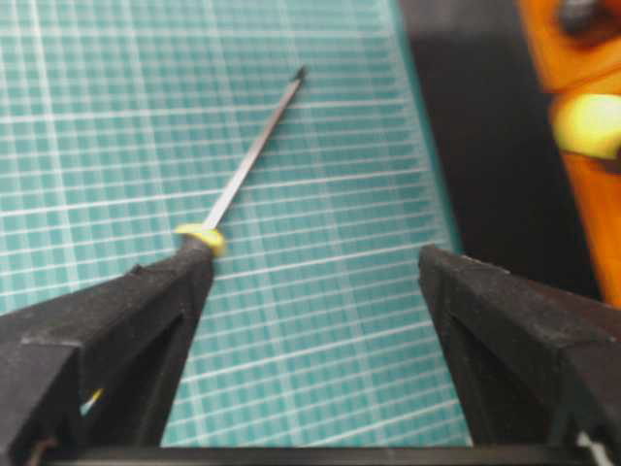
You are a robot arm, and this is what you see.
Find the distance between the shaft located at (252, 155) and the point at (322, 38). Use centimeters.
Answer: A string stretched from the shaft located at (252, 155) to the point at (322, 38) would measure 9.7 cm.
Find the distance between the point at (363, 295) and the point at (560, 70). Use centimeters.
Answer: A string stretched from the point at (363, 295) to the point at (560, 70) would measure 15.8 cm.
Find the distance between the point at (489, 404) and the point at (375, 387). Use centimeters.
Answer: A string stretched from the point at (489, 404) to the point at (375, 387) would measure 23.2 cm.
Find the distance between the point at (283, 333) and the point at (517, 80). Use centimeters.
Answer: A string stretched from the point at (283, 333) to the point at (517, 80) would measure 25.8 cm.
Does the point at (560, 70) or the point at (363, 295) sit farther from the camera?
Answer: Looking at the point at (560, 70) and the point at (363, 295), the one further back is the point at (363, 295).
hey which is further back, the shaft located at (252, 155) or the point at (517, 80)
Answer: In terms of distance to the camera, between the shaft located at (252, 155) and the point at (517, 80) the larger belongs to the point at (517, 80).
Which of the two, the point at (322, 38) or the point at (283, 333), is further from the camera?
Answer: As for the point at (322, 38) and the point at (283, 333), the farther away is the point at (322, 38).
